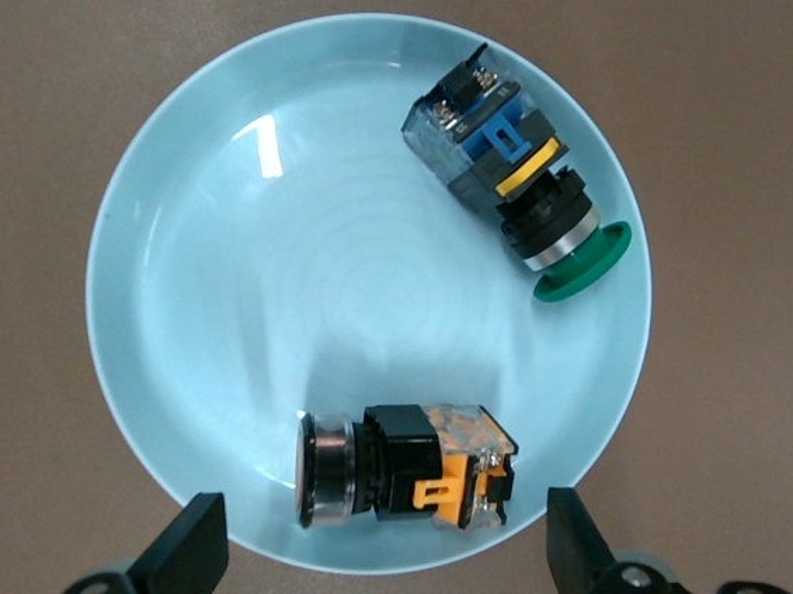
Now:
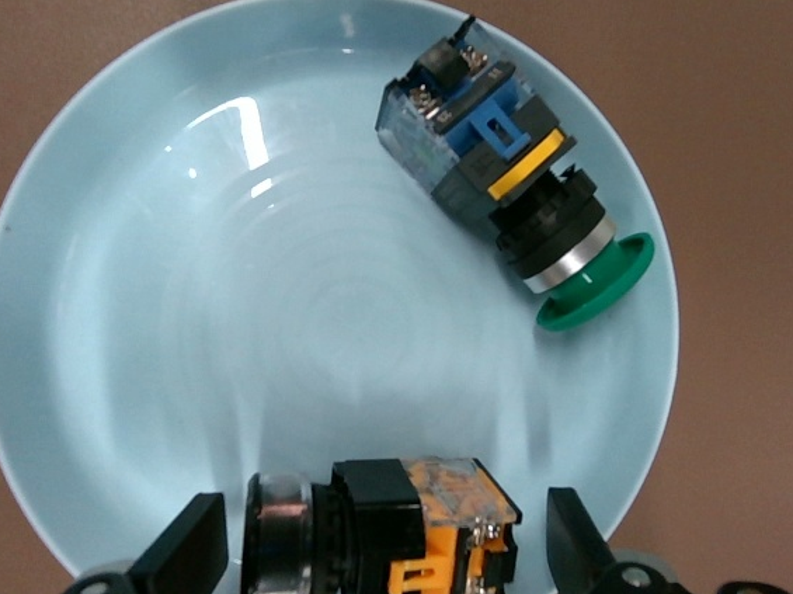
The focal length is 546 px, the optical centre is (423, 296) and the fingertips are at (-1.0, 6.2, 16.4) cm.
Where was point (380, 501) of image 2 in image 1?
[406, 436]
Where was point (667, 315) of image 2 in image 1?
[642, 290]
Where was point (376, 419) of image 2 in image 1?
[400, 372]
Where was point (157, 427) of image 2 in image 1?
[223, 377]
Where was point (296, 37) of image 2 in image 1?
[334, 53]
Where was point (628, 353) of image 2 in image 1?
[608, 322]
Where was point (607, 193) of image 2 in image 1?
[594, 186]
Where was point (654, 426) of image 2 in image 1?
[627, 384]
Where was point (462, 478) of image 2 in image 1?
[470, 420]
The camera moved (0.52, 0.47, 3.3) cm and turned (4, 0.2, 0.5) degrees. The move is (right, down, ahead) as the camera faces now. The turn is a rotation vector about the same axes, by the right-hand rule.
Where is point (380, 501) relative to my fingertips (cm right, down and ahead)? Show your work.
In image 1: (406, 436)
Lens distortion: small
Corrected for the turn = (406, 436) rotated by (-4, -0.2, -0.5) degrees = (405, 478)
Shift in x = 405 − 380 = 25 px
Pixels from centre = 405 − 423 = -18 px
Depth = (focal length × move right − pixels from centre × move ahead) / shift = (546 × 0.52 − (-18) × 3.3) / 25 = (283.92 − (-59.4)) / 25 = 343.32 / 25 = 13.7 cm
Right of the camera = (x − centre x) × depth / focal length = (380 − 423) × 13.7 / 546 = -1.1 cm
Down from the camera = (y − centre y) × depth / focal length = (501 − 296) × 13.7 / 546 = 5.1 cm
From the fingertips = (right, down, depth) − fingertips = (-1.1, 5.1, 13.7) − (-1.0, 6.2, 16.4) = (-0.1, -1.1, -2.7) cm
If I closed now, would that point be between the fingertips? maybe
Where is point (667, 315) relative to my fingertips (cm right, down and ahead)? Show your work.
In image 1: (642, 290)
Lens distortion: small
Corrected for the turn = (642, 290) rotated by (-4, -0.2, -0.5) degrees = (640, 326)
Shift in x = 640 − 667 = -27 px
Pixels from centre = 640 − 423 = 217 px
Depth = (focal length × move right − pixels from centre × move ahead) / shift = (546 × 0.52 − 217 × 3.3) / (-27) = (283.92 − 716.1) / (-27) = -432.18 / (-27) = 16.0 cm
Right of the camera = (x − centre x) × depth / focal length = (667 − 423) × 16.0 / 546 = 7.2 cm
Down from the camera = (y − centre y) × depth / focal length = (315 − 296) × 16.0 / 546 = 0.6 cm
From the fingertips = (right, down, depth) − fingertips = (7.2, 0.6, 16.0) − (-1.0, 6.2, 16.4) = (8.2, -5.6, -0.4) cm
If I closed now, would that point be between the fingertips? no
